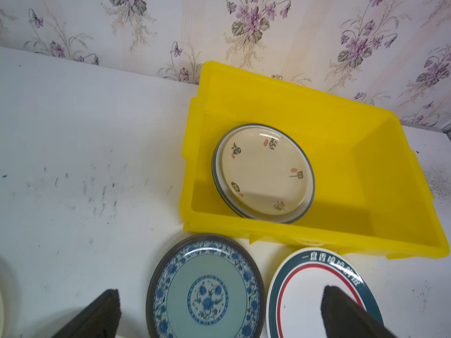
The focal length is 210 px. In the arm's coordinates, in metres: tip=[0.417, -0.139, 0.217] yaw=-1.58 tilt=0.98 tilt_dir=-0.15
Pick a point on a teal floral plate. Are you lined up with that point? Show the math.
Teal floral plate: pixel (206, 297)
Where the gripper would land if it went straight down: (188, 302)
Offset right in the image ≈ 0.023 m
Offset up in the image ≈ 0.005 m
Image right, in the arm's axes = (cos(yaw), sin(yaw)) = (cos(-1.58), sin(-1.58)) = (-0.009, -1.000)
Image up, in the arm's axes = (-sin(yaw), cos(yaw)) = (1.000, -0.009)
Move = offset right × image right + offset up × image up = 0.023 × (-0.009, -1.000) + 0.005 × (1.000, -0.009) = (0.005, -0.023) m
New position = tip + move = (0.417, -0.139) + (0.005, -0.023) = (0.422, -0.162) m
Length of the move = √(0.005² + (-0.023)²) = 0.024 m
Lined up (within 0.02 m)? 0.024 ≥ 0.02, so no
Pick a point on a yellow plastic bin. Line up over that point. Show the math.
Yellow plastic bin: pixel (372, 212)
Where the gripper would land if it went straight down: (188, 302)
Offset right in the image ≈ 0.328 m
Offset up in the image ≈ 0.135 m
Image right, in the arm's axes = (cos(yaw), sin(yaw)) = (cos(-1.58), sin(-1.58)) = (-0.009, -1.000)
Image up, in the arm's axes = (-sin(yaw), cos(yaw)) = (1.000, -0.009)
Move = offset right × image right + offset up × image up = 0.328 × (-0.009, -1.000) + 0.135 × (1.000, -0.009) = (0.132, -0.329) m
New position = tip + move = (0.417, -0.139) + (0.132, -0.329) = (0.549, -0.468) m
Length of the move = √(0.132² + (-0.329)²) = 0.354 m
Lined up before moving (within 0.02 m)? 0.354 ≥ 0.02, so no
